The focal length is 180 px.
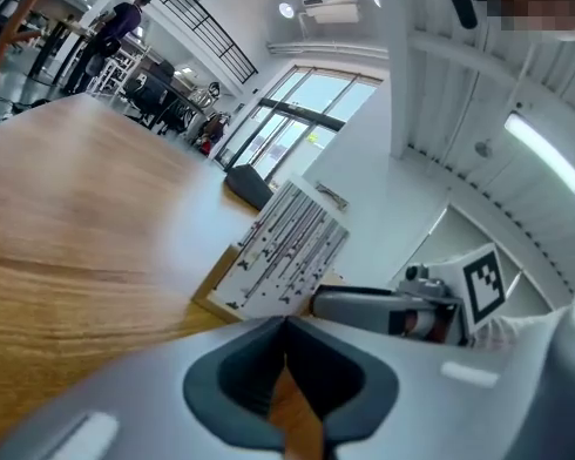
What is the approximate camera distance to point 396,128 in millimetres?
2106

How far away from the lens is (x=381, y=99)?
2929 mm

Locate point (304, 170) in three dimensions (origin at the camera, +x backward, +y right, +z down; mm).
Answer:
(-3611, 362, -1240)

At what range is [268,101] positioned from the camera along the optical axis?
4601mm

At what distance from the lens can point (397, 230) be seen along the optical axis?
8.406 ft

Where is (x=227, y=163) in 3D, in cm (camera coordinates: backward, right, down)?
(-471.7, -170.8, -189.8)

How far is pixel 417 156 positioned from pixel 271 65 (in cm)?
555.8

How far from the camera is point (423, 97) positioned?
1520mm

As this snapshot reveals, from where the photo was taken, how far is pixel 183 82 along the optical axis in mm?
4400

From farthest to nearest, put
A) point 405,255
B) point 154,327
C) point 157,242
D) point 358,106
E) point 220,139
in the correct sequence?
1. point 220,139
2. point 358,106
3. point 405,255
4. point 157,242
5. point 154,327

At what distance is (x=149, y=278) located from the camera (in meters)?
0.166

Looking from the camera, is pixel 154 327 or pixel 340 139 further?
pixel 340 139

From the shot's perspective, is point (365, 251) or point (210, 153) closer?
point (365, 251)

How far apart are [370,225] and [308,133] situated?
2543mm

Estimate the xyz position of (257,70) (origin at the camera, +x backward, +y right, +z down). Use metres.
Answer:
(-4.931, -0.975, -5.575)

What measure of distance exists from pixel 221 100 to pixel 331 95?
410.2 centimetres

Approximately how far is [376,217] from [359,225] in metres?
0.297

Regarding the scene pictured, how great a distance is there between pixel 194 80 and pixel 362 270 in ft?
24.442

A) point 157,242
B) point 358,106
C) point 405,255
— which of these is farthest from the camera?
point 358,106

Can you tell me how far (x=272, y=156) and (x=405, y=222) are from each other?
3.162 m

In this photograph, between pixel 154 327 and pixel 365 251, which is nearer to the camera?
pixel 154 327

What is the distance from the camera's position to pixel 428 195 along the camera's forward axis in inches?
94.97

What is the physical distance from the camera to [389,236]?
2.601m
